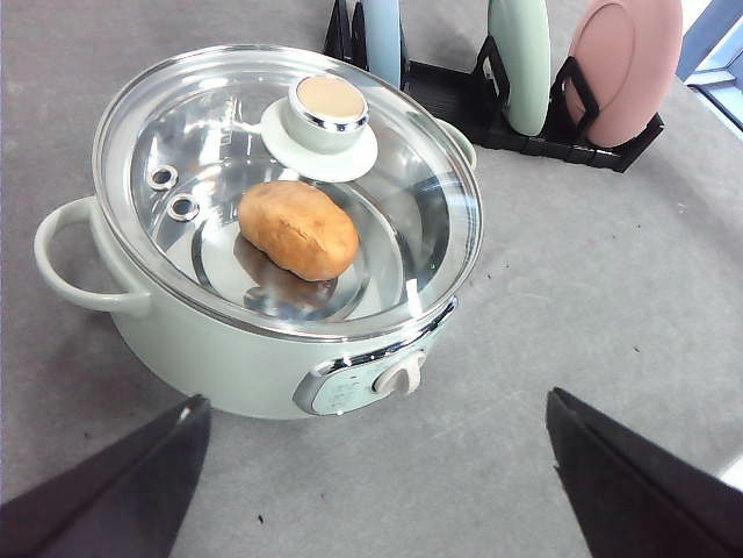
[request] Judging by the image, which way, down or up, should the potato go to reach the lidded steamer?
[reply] down
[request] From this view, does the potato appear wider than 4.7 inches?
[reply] no
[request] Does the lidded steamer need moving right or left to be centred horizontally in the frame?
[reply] right
